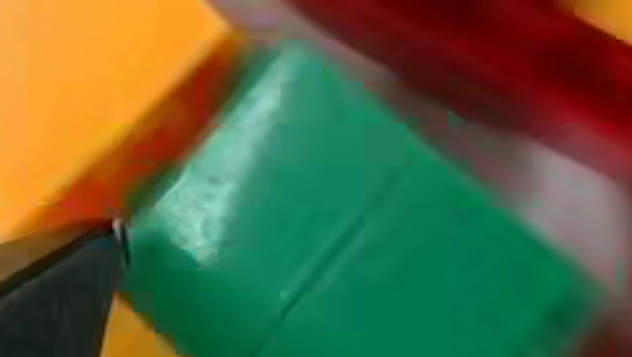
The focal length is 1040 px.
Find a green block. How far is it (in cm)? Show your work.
Position in the image: (247, 219)
Edges: (155, 328), (353, 80)
Size in the image = √((353 − 155)² + (328 − 80)²) = 317 px
Real size ≈ 3.1 cm
Depth = focal length × real size / size in the image = 1040 × 3.1 / 317 = 10.2 cm
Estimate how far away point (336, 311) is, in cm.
9.8
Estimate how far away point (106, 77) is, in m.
0.100
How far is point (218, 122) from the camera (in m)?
0.102
